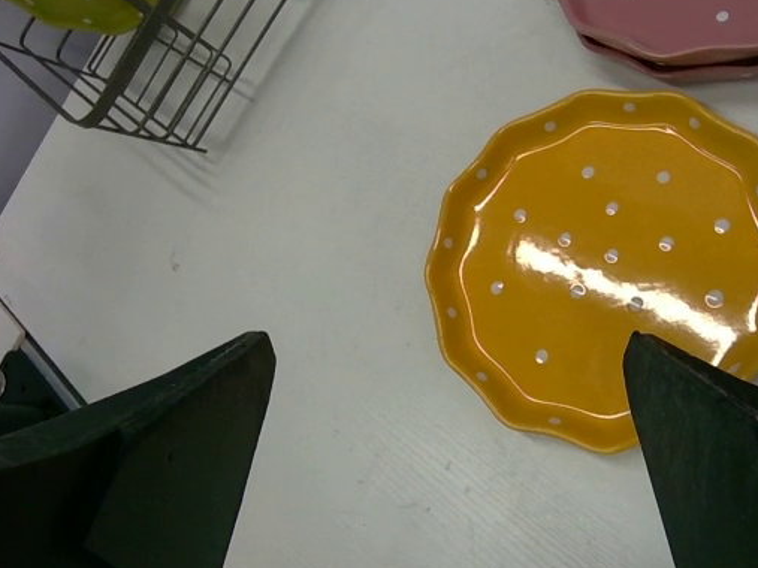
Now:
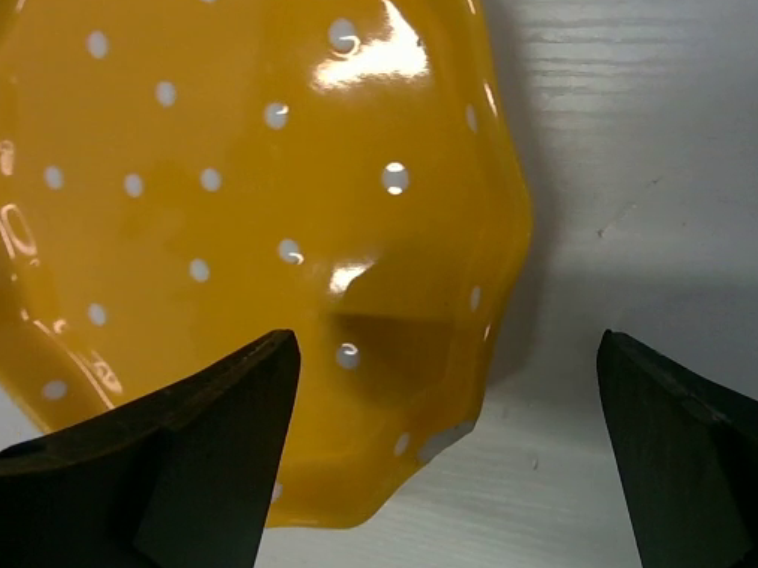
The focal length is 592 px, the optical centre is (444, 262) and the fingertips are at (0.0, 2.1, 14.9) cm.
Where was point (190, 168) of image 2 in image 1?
[604, 245]
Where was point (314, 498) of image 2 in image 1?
[582, 431]
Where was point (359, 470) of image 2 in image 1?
[615, 429]
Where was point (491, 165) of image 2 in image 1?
out of view
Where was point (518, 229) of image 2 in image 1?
out of view
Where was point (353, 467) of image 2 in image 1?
[607, 425]
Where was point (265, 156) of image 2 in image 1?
[649, 259]
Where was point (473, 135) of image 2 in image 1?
out of view
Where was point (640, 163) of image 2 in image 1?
out of view
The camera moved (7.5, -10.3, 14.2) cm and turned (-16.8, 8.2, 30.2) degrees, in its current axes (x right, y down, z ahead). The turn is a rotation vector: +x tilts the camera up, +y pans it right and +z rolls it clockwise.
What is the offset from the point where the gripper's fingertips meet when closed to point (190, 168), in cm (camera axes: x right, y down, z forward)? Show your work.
In image 1: (604, 245)
Lens distortion: small
With the camera's turn undone = (604, 245) rotated by (16.8, -8.2, -30.2) degrees = (449, 14)
Parallax in x = 449 - 190 = 259 px
Pixels from centre = 449 - 444 = 5 px
Depth = (focal length · move right - pixels from centre · move ahead) / parallax = (592 · 7.5 - 5 · 14.2) / 259 = (4440 - 71) / 259 = 4369 / 259 = 16.9 cm
Right of the camera = (x - centre x) · depth / focal length = (190 - 444) · 16.9 / 592 = -7.3 cm
Down from the camera = (y - centre y) · depth / focal length = (168 - 262) · 16.9 / 592 = -2.7 cm
From the fingertips = (right, down, depth) - fingertips = (-7.3, -2.7, 16.9) - (0.0, 2.1, 14.9) = (-7.3, -4.8, 2.0) cm
Is that point where the fingertips would close? no
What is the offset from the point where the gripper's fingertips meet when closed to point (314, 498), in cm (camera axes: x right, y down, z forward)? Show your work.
In image 1: (582, 431)
Lens distortion: small
With the camera's turn undone = (582, 431) rotated by (16.8, -8.2, -30.2) degrees = (515, 193)
Parallax in y = 193 - 498 = -305 px
Pixels from centre = 193 - 262 = -69 px
Depth = (focal length · move down - pixels from centre · move ahead) / parallax = (592 · (-10.3) - (-69) · 14.2) / (-305) = (-6097.6 - (-979.8)) / (-305) = -5117.8 / (-305) = 16.8 cm
Right of the camera = (x - centre x) · depth / focal length = (314 - 444) · 16.8 / 592 = -3.7 cm
Down from the camera = (y - centre y) · depth / focal length = (498 - 262) · 16.8 / 592 = 6.7 cm
From the fingertips = (right, down, depth) - fingertips = (-3.7, 6.7, 16.8) - (0.0, 2.1, 14.9) = (-3.7, 4.6, 1.9) cm
Is that point where the fingertips would close? no
